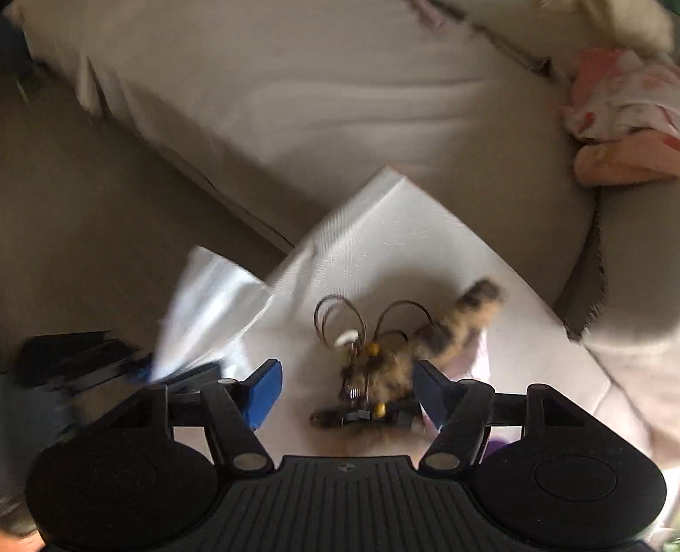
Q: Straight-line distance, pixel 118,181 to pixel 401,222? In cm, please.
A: 96.2
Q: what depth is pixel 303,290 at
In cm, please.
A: 26.0
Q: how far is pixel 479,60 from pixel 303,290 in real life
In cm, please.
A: 53.9
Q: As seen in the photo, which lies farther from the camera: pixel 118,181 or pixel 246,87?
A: pixel 118,181
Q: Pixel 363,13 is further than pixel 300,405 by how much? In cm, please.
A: 23.2
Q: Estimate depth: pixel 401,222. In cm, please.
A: 28.4
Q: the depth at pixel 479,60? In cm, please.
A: 46.4
